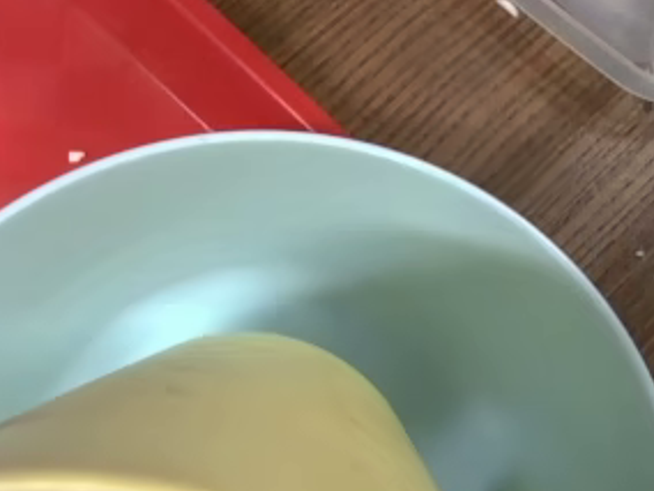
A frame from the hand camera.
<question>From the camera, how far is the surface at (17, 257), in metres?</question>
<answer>Looks like 0.114 metres.</answer>
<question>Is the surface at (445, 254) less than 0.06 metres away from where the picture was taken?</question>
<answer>no</answer>
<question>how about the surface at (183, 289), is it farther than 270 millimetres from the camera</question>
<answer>no</answer>
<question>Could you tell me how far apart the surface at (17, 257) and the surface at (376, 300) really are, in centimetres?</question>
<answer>Around 6.1 centimetres.</answer>
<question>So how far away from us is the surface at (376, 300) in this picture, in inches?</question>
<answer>About 5.6 inches from the camera.</answer>
